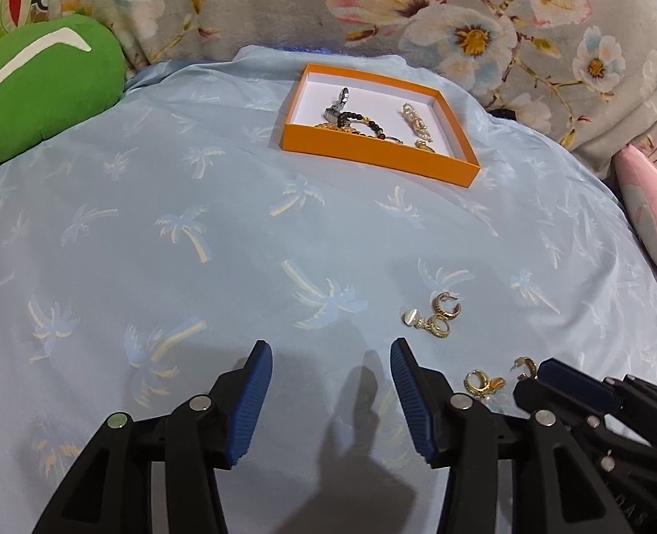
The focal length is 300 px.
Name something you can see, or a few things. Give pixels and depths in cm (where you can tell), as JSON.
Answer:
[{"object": "half hoop", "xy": [525, 366]}, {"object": "small hoop", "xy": [479, 381]}, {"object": "orange jewelry tray", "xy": [377, 155], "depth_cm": 27.3}, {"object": "green cushion", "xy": [35, 95]}, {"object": "beaded bracelet", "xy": [360, 123]}]

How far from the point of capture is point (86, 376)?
101mm

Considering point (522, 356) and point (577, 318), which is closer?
point (522, 356)

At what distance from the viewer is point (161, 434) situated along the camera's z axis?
0.065 m

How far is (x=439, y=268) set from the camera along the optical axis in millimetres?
196

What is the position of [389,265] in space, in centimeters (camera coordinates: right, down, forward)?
(3.9, -0.1, 18.9)

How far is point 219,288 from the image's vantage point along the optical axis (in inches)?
6.07

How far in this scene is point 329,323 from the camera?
0.152 meters

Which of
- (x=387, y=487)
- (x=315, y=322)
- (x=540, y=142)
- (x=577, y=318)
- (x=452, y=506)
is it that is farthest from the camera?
(x=540, y=142)

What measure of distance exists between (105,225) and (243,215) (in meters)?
0.105

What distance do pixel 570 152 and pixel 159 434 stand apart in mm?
806

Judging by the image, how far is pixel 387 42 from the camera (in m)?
0.394

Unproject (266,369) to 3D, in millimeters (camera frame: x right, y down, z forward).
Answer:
(-24, 40, 108)

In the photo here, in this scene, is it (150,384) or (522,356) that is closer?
(150,384)

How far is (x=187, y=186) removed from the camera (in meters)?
0.210

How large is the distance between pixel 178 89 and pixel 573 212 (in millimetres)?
624

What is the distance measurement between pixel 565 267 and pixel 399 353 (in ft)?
0.830

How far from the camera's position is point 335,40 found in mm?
394
